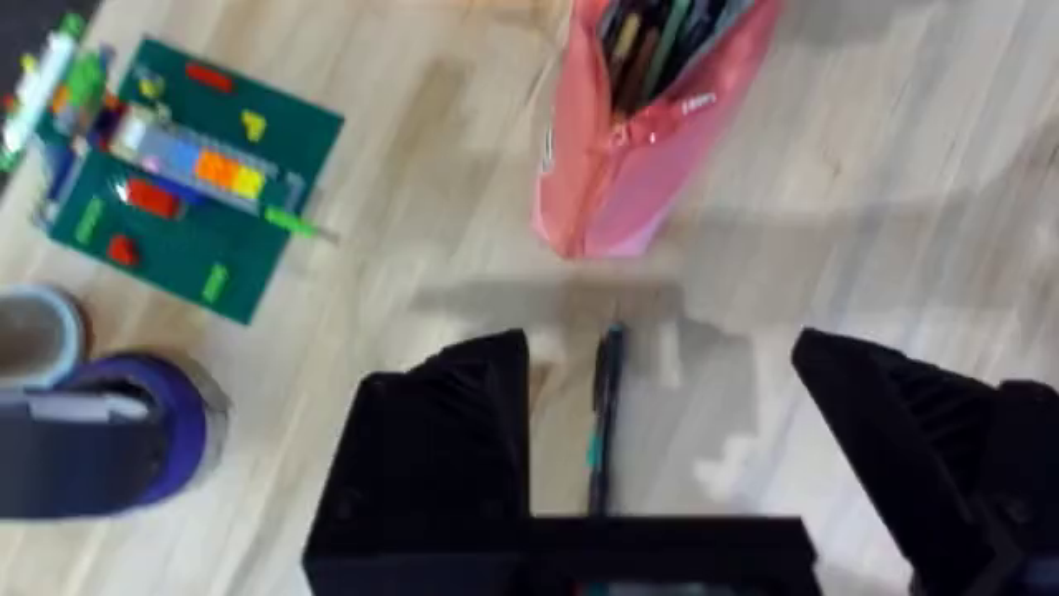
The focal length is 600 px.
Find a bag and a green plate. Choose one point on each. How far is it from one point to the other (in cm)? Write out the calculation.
Bag: pixel (637, 141), depth ≈ 31.1 cm
Green plate: pixel (249, 255), depth ≈ 41.4 cm
Gap in the image plane ≈ 25.3 cm
Depth gap = 41.4 - 31.1 = 10.3 cm
Total distance = √(gap in the image plane² + depth gap²) = √(25.3² + 10.3²) = 27.3 cm
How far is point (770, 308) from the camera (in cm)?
39.7
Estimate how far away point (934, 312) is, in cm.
39.1
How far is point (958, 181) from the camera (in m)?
0.40
